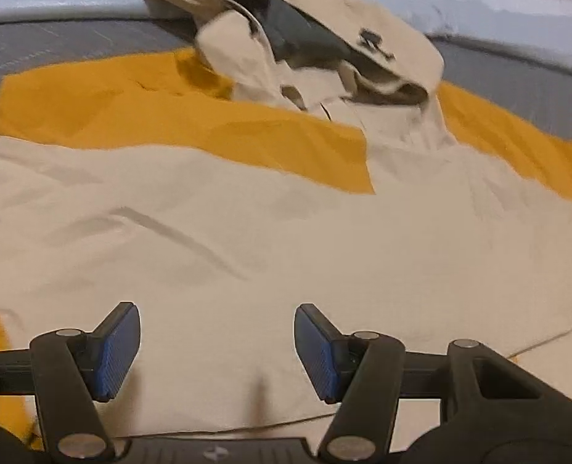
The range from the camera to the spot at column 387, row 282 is 31.0 cm.
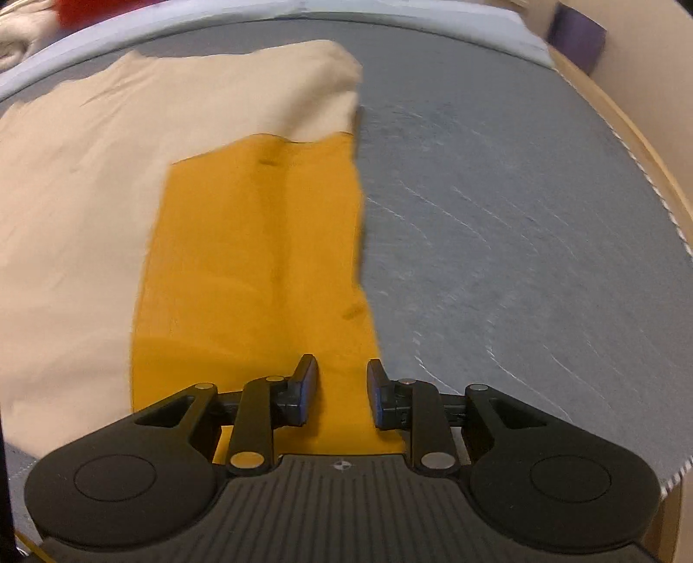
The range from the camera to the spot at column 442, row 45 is 46.6 cm.
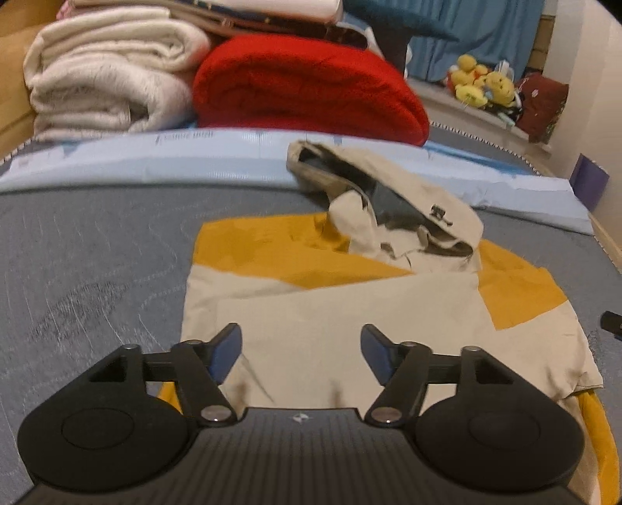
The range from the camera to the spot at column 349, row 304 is 30.6 cm.
